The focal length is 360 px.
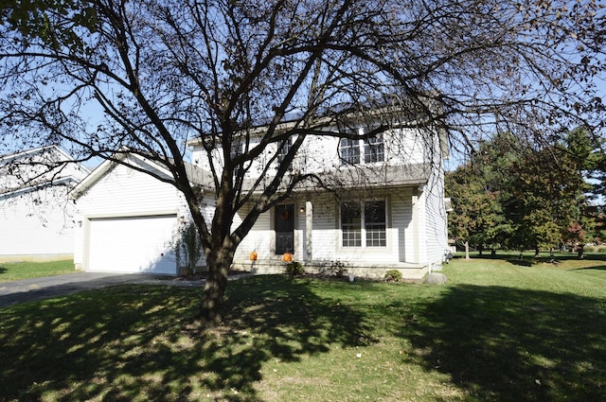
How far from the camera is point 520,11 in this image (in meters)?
4.02

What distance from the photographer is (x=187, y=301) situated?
29.4 ft

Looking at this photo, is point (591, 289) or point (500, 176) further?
point (591, 289)

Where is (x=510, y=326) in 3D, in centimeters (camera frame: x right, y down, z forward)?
(384, 233, 674)

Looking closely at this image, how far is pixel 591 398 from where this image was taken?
13.4ft

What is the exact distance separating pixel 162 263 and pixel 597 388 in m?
14.4

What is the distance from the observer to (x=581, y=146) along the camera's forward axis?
4.24m

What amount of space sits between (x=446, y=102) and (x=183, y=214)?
12.0m

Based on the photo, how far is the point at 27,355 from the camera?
5602 mm

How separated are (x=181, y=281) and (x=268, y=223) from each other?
5.38 m

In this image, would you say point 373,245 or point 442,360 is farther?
point 373,245

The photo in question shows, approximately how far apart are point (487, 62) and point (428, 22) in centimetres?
102

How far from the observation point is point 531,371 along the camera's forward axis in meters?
4.80

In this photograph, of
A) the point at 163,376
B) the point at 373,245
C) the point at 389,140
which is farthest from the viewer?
the point at 373,245

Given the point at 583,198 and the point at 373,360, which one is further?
the point at 583,198

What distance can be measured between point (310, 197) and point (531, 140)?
10842 mm

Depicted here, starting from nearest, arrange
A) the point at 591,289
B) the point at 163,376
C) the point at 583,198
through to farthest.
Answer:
the point at 163,376 → the point at 591,289 → the point at 583,198

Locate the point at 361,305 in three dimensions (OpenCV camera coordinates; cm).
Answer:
(139, 248, 870)

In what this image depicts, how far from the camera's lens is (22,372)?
503cm

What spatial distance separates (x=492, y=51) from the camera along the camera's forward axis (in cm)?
480

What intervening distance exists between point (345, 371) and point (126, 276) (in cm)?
1206

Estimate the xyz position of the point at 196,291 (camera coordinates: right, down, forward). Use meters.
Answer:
(-3.02, 2.57, 10.33)

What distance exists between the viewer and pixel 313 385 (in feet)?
14.9
